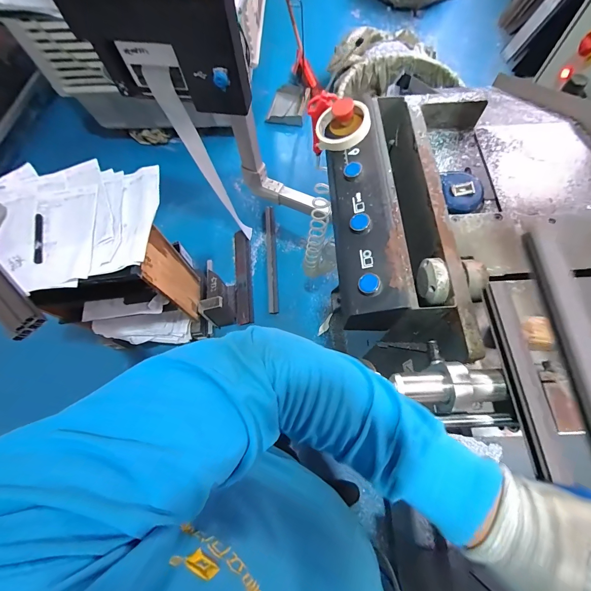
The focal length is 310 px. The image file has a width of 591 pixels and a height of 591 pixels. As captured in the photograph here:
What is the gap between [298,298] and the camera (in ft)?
5.177

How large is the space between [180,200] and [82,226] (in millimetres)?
1050

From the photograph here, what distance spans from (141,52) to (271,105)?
1.647m

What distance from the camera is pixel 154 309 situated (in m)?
1.123

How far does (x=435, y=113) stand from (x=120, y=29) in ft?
2.482

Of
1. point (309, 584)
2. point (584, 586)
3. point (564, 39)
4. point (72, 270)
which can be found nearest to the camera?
point (584, 586)

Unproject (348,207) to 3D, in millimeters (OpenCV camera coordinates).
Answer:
(85, -140, 489)

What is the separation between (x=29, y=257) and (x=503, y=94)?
1.325 meters

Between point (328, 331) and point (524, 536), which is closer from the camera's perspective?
point (524, 536)

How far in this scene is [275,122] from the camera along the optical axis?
6.953 feet

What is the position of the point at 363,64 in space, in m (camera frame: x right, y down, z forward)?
(0.290, -0.991, 1.320)

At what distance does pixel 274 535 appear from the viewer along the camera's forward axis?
0.272 meters

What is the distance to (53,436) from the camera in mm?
183

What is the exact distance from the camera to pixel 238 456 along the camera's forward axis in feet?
0.793

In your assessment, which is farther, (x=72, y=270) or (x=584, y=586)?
(x=72, y=270)

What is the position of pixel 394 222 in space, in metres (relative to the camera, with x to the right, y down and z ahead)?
(0.148, -0.109, 0.460)

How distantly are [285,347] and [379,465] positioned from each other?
0.394ft

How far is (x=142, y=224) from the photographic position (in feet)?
2.595

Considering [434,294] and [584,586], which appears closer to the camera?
[584,586]

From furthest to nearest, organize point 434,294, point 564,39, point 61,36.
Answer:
point 61,36 > point 564,39 > point 434,294

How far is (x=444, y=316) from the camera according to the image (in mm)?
443

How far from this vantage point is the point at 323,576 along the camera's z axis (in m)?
0.277

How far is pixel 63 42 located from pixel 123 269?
1.654 m
